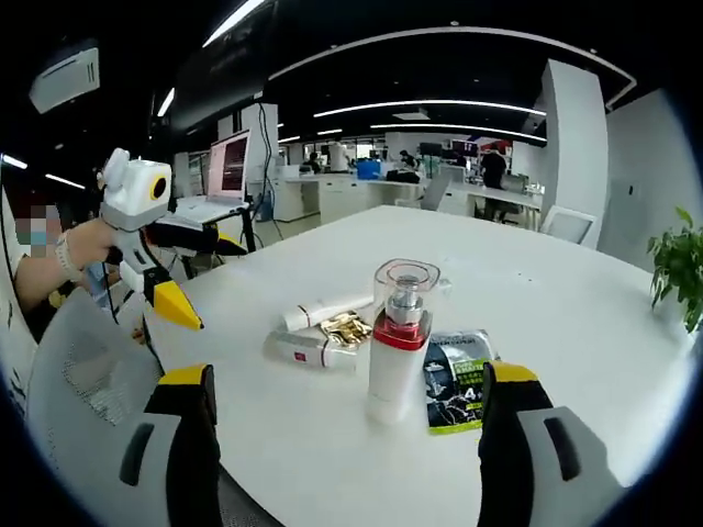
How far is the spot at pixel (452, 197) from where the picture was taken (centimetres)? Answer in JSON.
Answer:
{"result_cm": 208}
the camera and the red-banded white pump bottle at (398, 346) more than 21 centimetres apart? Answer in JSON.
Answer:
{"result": false}
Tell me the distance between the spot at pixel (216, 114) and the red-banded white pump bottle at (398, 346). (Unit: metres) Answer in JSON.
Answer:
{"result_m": 0.77}
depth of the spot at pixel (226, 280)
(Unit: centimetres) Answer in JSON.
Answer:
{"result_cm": 49}
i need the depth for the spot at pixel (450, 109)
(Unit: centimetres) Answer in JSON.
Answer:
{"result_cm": 446}
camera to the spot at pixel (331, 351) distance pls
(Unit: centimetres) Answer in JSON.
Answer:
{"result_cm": 26}
